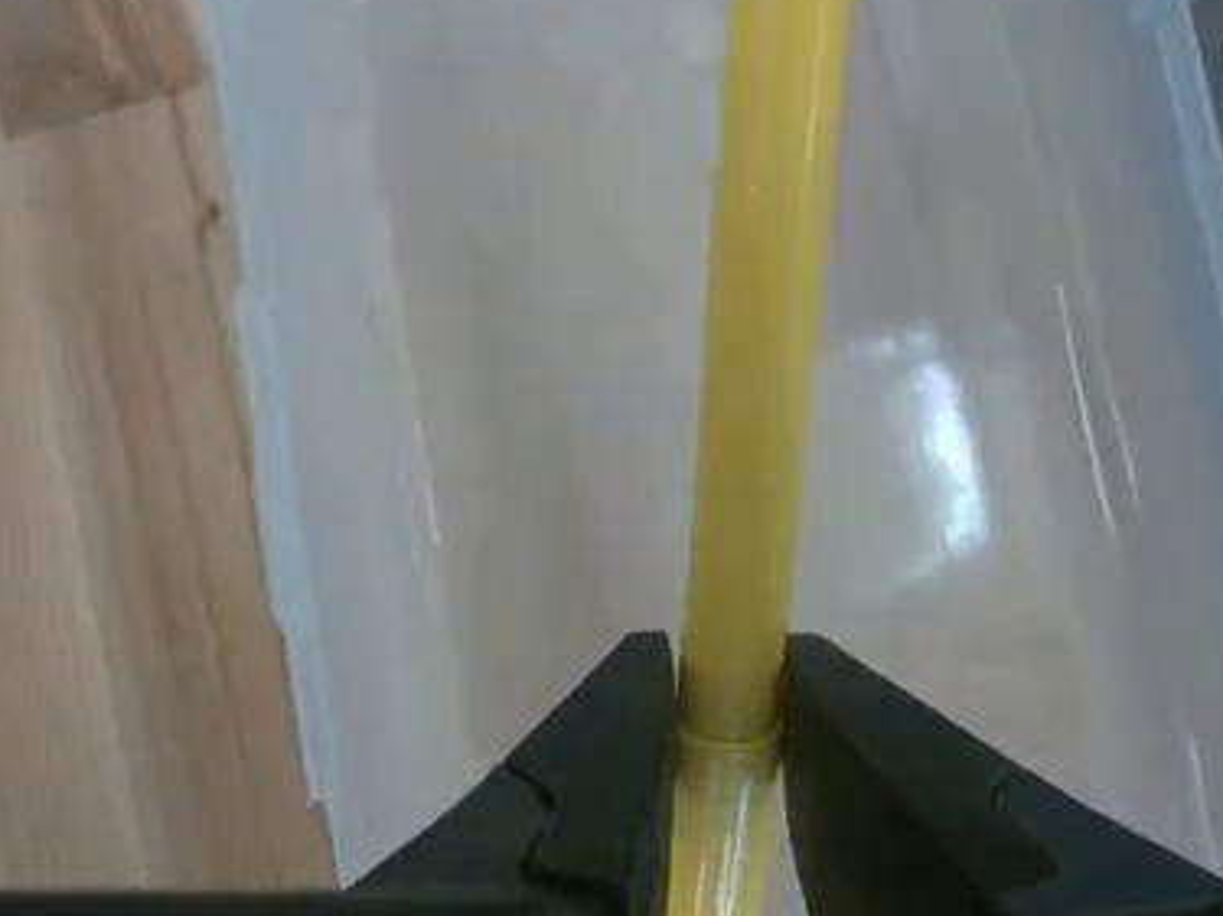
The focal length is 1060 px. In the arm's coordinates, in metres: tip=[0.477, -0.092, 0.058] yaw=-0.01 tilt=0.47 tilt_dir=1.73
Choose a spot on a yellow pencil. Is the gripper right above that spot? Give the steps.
Yellow pencil: pixel (758, 291)
Going straight down, the gripper lands at: (725, 670)
Offset right in the picture ≈ 0.003 m
Offset up in the picture ≈ 0.033 m
Picture right, in the arm's axes = (cos(yaw), sin(yaw)) = (cos(-0.01), sin(-0.01)) = (1.000, -0.010)
Picture up, in the arm's axes = (-sin(yaw), cos(yaw)) = (0.010, 1.000)
Move = offset right × picture right + offset up × picture up = 0.003 × (1.000, -0.010) + 0.033 × (0.010, 1.000) = (0.003, 0.033) m
Goal = tip + move = (0.477, -0.092) + (0.003, 0.033) = (0.480, -0.059) m
Length of the move = √(0.003² + 0.033²) = 0.033 m
Lined up (within 0.02 m)? 0.033 ≥ 0.02, so no
